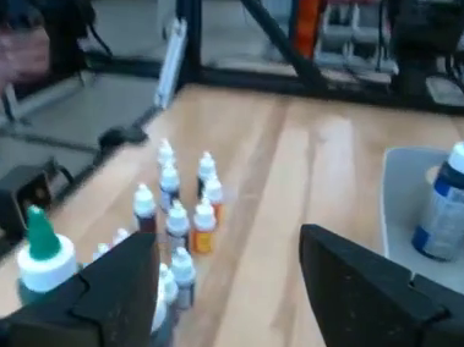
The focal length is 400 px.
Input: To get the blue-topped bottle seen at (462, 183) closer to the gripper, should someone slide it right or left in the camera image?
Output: left
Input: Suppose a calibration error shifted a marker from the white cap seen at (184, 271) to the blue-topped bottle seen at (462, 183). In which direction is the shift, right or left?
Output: right
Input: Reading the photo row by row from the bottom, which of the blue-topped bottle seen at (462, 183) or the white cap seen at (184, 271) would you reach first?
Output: the white cap
